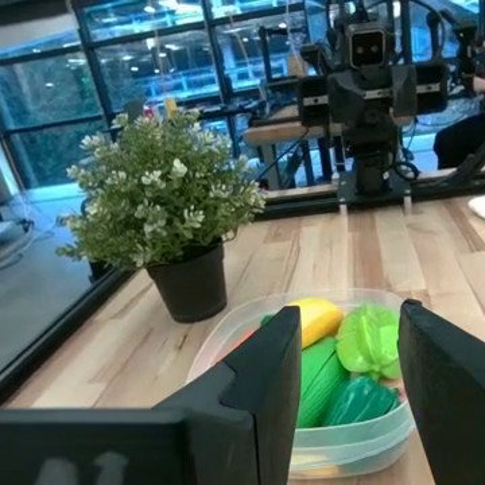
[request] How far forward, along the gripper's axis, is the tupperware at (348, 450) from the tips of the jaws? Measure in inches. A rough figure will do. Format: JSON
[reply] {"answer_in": 4}
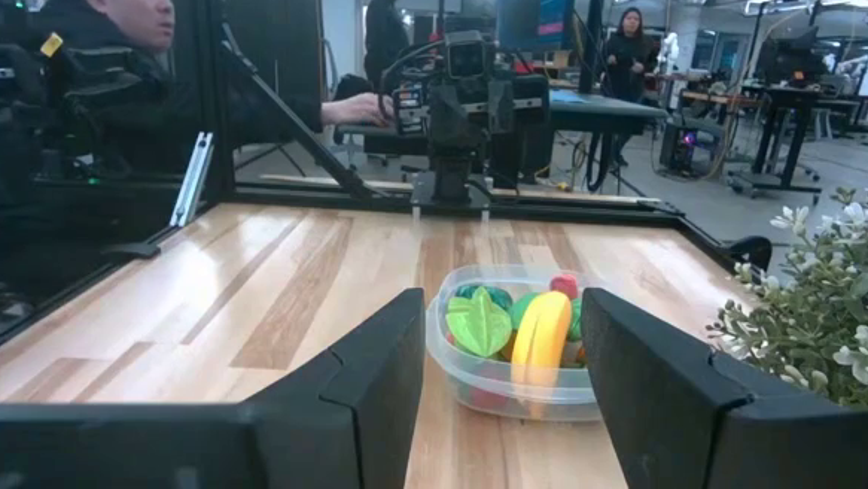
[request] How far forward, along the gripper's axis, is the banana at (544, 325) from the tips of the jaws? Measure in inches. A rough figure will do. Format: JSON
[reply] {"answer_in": 8}
